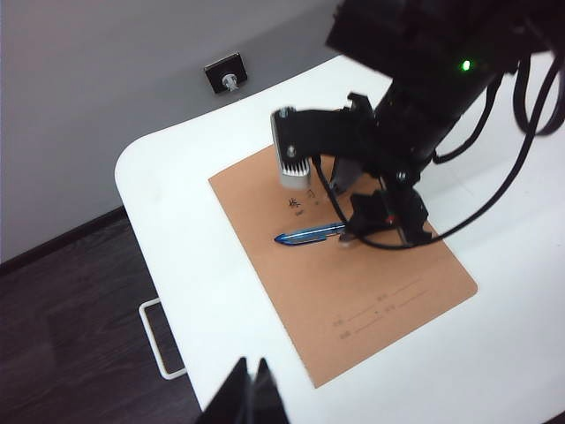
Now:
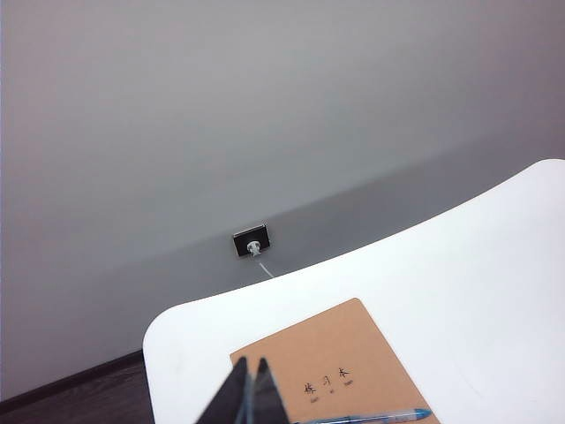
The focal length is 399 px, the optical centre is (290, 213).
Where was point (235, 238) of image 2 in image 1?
[207, 72]
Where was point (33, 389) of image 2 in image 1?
[37, 246]
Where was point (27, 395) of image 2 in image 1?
[32, 252]
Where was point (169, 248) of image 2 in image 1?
[135, 88]
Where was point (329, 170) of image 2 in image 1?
out of view
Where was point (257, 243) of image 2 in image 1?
[233, 76]
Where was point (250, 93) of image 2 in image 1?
out of view
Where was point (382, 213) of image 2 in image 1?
hidden
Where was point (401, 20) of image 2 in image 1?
out of view
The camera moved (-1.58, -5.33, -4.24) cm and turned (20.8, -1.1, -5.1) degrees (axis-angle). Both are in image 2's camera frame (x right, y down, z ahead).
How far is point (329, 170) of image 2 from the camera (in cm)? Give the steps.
In image 1: out of view, so can't triangulate
Depth: about 95.4 cm
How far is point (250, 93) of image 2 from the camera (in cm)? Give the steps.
In image 1: out of view, so can't triangulate
Depth: about 74.1 cm
